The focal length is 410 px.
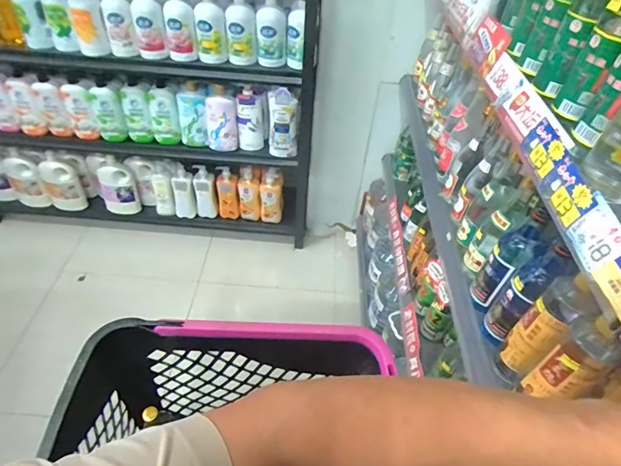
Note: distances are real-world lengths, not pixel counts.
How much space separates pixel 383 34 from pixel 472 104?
62.1cm

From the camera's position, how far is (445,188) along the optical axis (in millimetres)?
972

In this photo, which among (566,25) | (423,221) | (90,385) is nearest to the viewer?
(566,25)

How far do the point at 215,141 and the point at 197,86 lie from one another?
205 millimetres

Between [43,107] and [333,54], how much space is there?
1049 millimetres

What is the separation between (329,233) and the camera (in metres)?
1.977

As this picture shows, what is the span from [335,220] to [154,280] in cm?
85.9

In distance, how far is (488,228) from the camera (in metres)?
0.743

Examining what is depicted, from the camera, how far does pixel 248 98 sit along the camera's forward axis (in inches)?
57.37

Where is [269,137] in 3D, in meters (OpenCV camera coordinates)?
(-0.156, -0.366, 1.570)

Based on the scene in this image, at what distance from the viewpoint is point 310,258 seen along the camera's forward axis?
1.928 m

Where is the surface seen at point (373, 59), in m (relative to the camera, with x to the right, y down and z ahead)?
(0.217, -0.603, 1.418)

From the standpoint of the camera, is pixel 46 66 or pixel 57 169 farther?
pixel 57 169

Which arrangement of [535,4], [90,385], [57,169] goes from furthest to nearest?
[57,169]
[90,385]
[535,4]

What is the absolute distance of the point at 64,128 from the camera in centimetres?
146.7

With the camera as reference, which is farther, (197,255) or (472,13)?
(197,255)

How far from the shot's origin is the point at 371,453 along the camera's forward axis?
9.59 inches

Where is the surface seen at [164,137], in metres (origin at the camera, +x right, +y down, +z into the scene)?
(-0.563, -0.370, 1.578)

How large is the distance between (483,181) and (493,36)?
0.859 ft

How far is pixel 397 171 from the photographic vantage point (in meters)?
1.516

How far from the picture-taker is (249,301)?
5.915 feet

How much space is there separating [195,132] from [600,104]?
1.335m

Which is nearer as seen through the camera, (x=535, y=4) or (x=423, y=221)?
(x=535, y=4)
